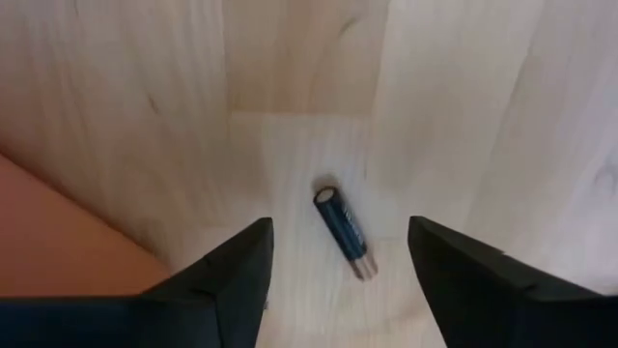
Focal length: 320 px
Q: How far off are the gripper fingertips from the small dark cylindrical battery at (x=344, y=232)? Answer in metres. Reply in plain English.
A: Straight-line range from the fingertips to the small dark cylindrical battery at (x=344, y=232): 0.004 metres.
